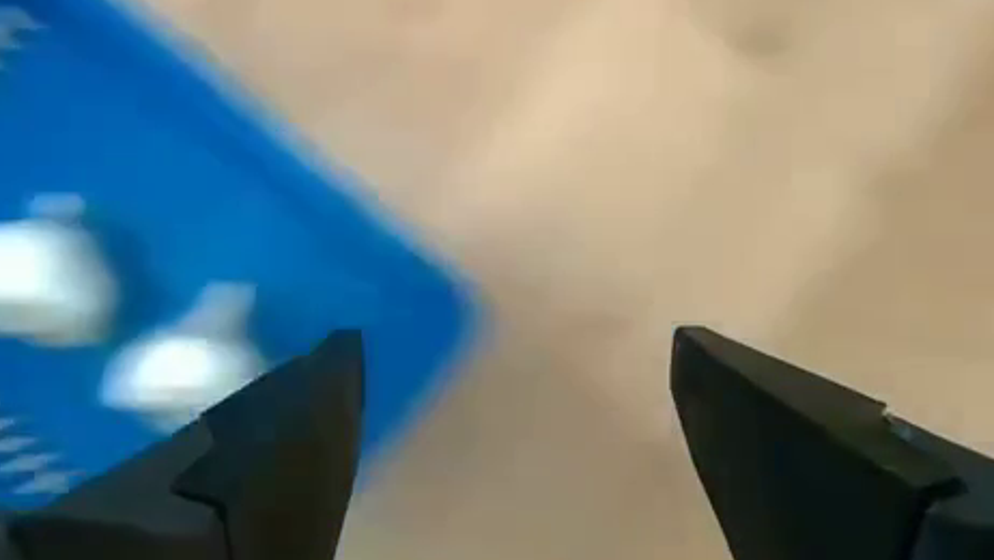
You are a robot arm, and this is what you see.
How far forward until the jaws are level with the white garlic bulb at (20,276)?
54 mm.

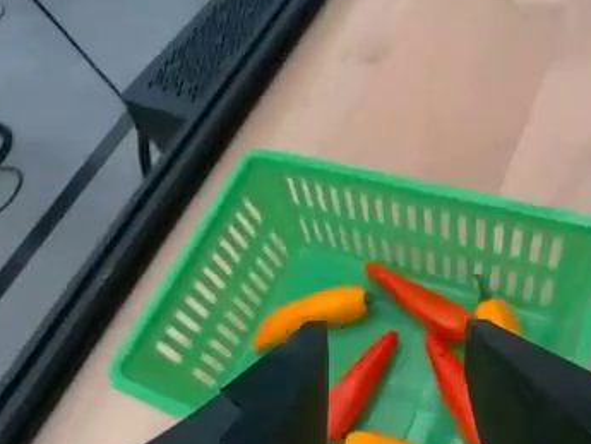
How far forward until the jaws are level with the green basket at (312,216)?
145 mm.

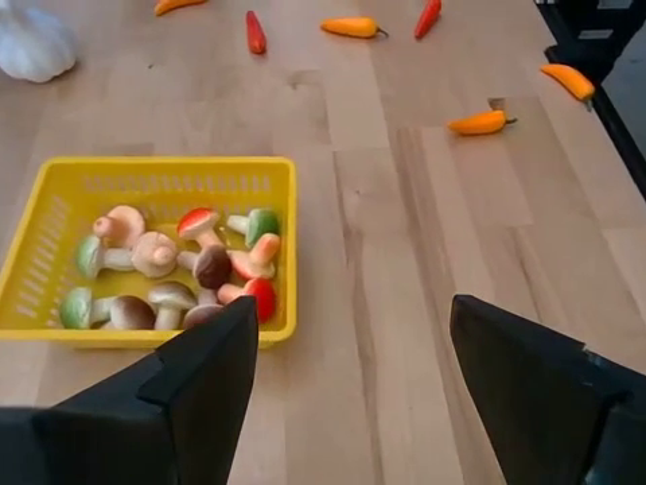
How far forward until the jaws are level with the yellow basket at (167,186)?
173 mm.

